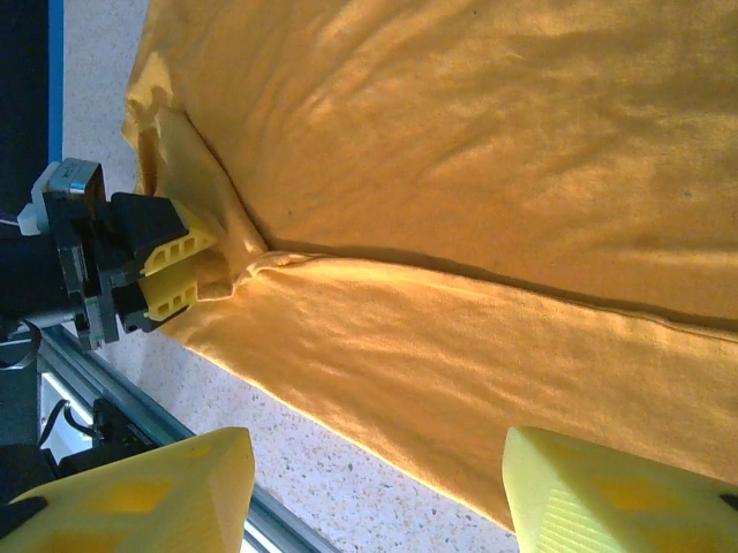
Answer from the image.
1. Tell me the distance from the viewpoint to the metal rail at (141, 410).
Depth: 46.9 centimetres.
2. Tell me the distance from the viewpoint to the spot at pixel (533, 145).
Depth: 20.3 centimetres.
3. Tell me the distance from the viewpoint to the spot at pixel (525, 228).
Depth: 20.9 centimetres.
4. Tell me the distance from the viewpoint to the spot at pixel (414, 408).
Depth: 25.6 centimetres.
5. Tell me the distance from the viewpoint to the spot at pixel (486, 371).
Depth: 22.8 centimetres.
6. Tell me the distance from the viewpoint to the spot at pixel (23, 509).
Depth: 6.1 centimetres.
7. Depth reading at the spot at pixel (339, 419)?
29.2 centimetres or so.
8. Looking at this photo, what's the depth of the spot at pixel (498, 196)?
Maybe 21.5 centimetres.
